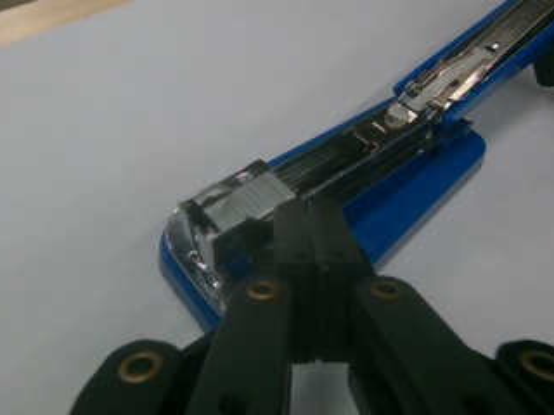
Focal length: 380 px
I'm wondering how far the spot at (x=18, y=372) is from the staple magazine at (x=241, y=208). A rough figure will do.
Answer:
around 3 in
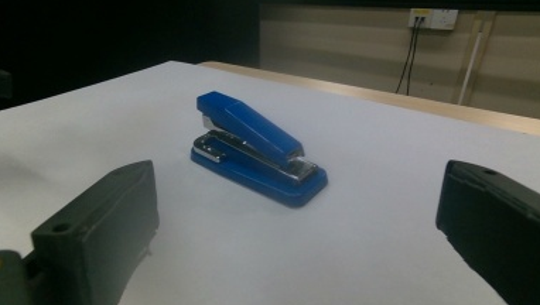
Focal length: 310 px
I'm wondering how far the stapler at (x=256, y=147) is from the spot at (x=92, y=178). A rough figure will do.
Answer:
around 6 in
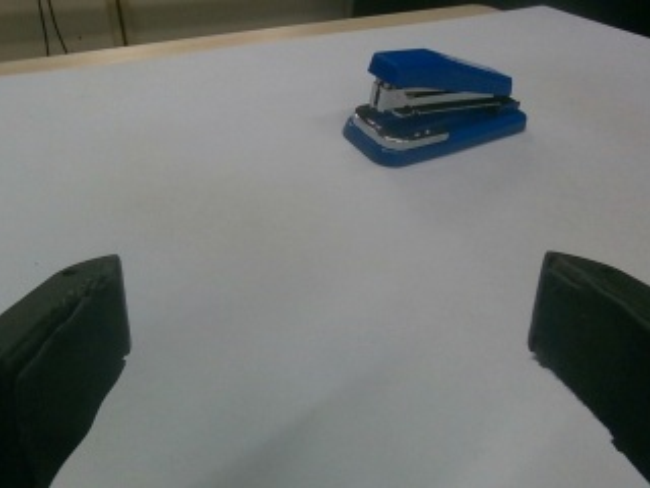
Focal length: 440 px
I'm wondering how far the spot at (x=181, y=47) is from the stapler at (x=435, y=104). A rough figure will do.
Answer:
around 12 in
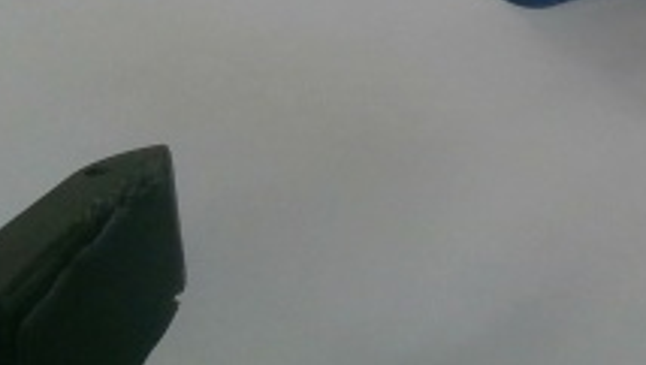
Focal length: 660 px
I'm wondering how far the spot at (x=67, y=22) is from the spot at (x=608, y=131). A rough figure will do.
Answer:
around 8 in
